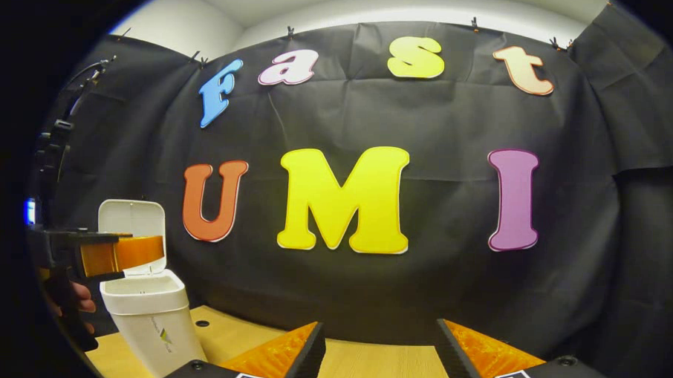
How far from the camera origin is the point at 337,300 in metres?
0.58

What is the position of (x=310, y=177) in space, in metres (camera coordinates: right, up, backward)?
(-0.068, 0.034, -0.628)

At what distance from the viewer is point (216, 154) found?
29.65 inches

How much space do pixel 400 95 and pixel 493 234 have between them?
0.51 meters

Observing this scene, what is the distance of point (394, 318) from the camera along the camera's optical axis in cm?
54.5

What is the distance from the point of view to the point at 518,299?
0.44 meters

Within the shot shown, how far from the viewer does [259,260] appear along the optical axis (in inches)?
25.33

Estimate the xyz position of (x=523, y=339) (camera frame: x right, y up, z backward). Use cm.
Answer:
(55.0, -51.0, -40.8)

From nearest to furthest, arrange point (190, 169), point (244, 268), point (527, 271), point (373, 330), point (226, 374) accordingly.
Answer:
point (226, 374) → point (527, 271) → point (373, 330) → point (244, 268) → point (190, 169)

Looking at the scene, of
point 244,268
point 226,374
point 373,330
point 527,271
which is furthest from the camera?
point 244,268

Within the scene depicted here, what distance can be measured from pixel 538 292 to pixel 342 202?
62.8 cm

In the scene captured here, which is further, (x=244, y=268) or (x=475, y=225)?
(x=244, y=268)

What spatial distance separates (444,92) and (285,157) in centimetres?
51.0

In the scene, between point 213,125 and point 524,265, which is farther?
point 213,125

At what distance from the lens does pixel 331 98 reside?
2.239 ft

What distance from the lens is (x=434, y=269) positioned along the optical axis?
1.669ft

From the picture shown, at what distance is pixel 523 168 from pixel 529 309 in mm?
462

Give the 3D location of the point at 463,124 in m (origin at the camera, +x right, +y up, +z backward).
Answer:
(0.333, 0.213, -0.561)

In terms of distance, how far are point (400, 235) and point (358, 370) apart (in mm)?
427

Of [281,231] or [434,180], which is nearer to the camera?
[434,180]

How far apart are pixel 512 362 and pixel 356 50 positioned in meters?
0.92

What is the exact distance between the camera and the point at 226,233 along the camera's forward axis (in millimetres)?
685

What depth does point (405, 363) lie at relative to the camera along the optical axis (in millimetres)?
451
